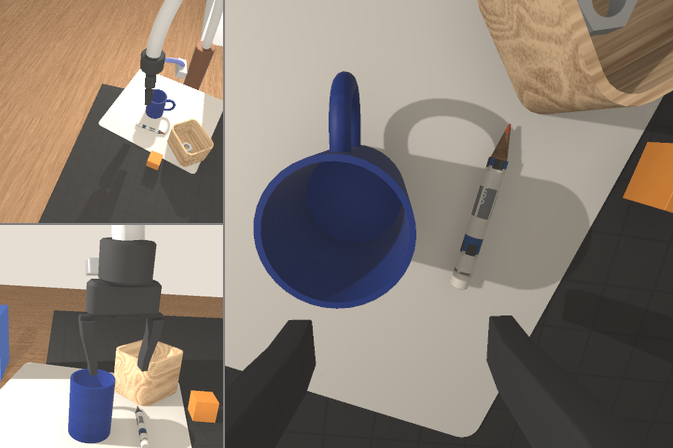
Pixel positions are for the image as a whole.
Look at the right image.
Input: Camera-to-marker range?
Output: 239 mm
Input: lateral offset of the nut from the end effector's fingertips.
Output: 119 mm right
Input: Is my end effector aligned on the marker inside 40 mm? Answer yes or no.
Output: no
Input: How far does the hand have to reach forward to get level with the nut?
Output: 109 mm
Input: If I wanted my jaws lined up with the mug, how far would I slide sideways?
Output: 42 mm left
